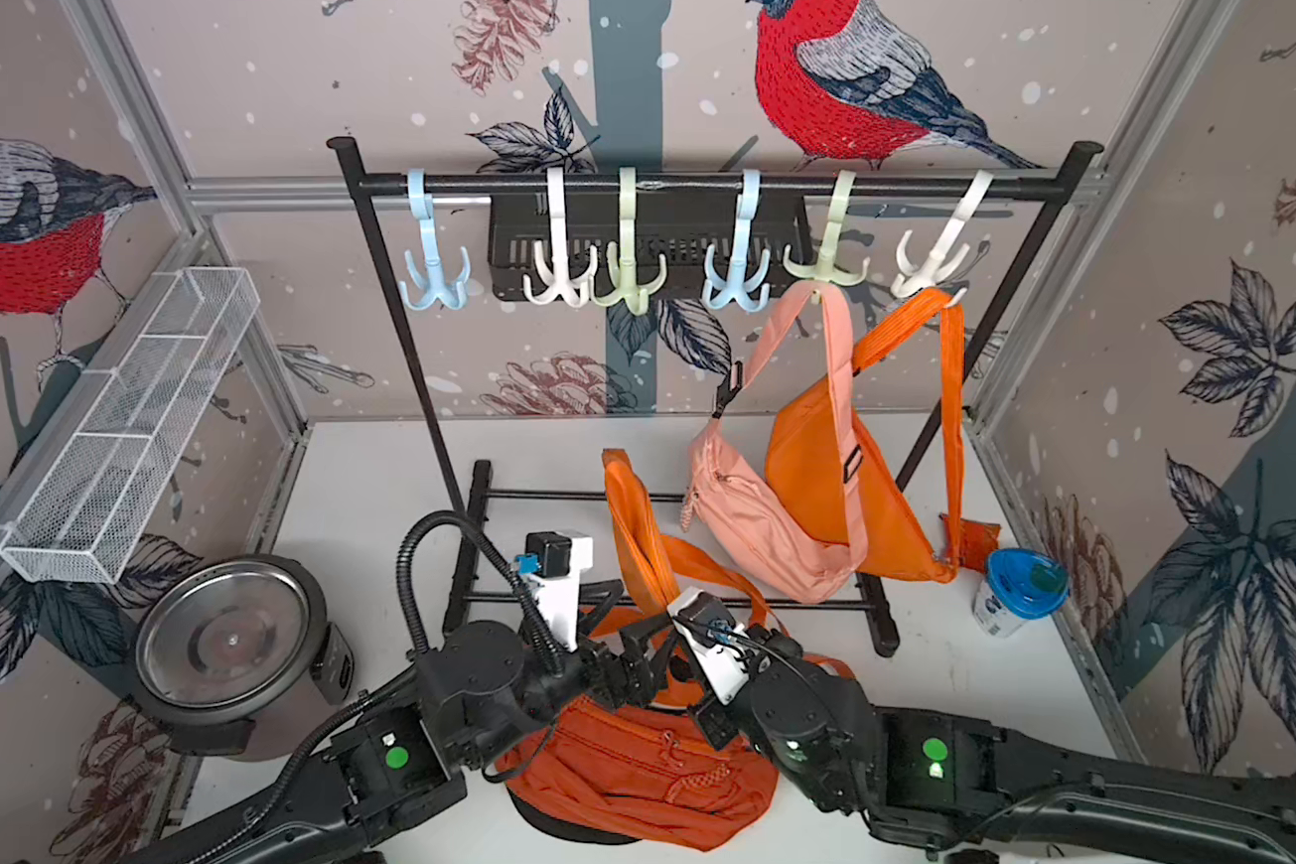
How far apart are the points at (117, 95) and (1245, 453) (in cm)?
127.8
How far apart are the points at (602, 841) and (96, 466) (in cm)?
67.1
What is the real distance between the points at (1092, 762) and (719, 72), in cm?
80.9
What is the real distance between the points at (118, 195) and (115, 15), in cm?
18.8
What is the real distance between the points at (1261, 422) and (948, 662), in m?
0.426
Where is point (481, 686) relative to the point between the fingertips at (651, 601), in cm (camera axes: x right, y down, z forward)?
-12.5, 2.7, -17.5
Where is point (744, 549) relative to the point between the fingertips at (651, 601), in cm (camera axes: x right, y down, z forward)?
14.1, -1.8, 29.1
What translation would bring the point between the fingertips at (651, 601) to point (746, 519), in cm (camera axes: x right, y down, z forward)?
14.3, -5.7, 28.7
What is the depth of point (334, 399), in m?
1.253
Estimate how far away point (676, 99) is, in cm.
89.6
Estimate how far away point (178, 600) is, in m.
0.817
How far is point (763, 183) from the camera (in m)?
0.617
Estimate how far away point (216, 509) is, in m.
1.160
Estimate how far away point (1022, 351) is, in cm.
115.8
